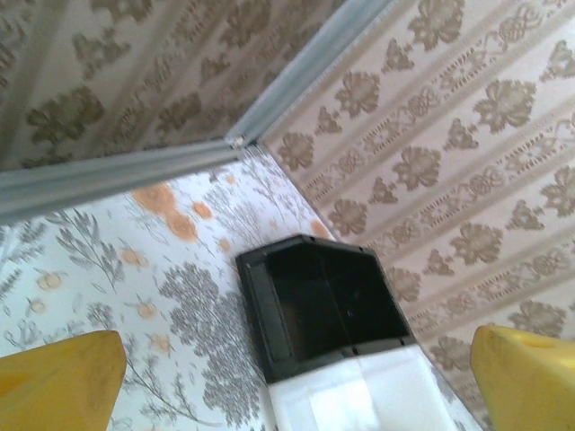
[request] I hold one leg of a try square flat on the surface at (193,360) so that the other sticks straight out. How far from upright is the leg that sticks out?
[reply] 0 degrees
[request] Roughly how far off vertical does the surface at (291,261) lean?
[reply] 0 degrees
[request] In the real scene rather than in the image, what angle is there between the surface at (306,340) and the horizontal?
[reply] 1 degree
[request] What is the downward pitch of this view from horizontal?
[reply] 31 degrees
